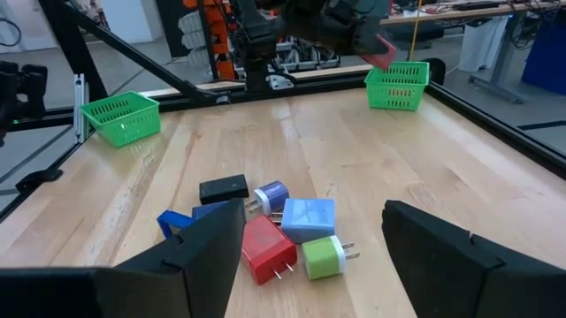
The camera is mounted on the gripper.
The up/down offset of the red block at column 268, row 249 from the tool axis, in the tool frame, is 11.5 centimeters down.
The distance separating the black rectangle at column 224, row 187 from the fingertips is 27.6 centimeters.
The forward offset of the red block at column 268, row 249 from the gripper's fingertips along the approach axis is 12.4 centimeters.
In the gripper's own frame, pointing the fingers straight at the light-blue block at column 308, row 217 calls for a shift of 1.3 centimeters right and 10.3 centimeters down.
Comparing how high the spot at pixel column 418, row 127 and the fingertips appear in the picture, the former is higher.
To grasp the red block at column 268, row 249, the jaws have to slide left.
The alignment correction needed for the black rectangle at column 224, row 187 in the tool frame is 8.9 centimeters left and 10.7 centimeters down.
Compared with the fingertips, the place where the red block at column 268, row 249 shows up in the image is lower.
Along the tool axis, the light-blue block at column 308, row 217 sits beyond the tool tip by 16.0 centimeters.
